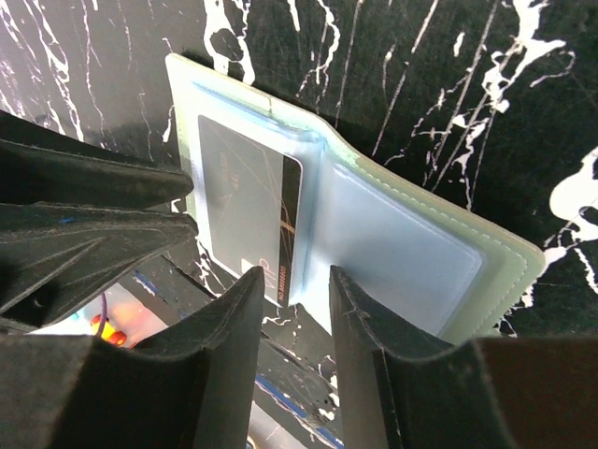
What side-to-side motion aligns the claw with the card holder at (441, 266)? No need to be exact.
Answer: It's 0.05 m right.
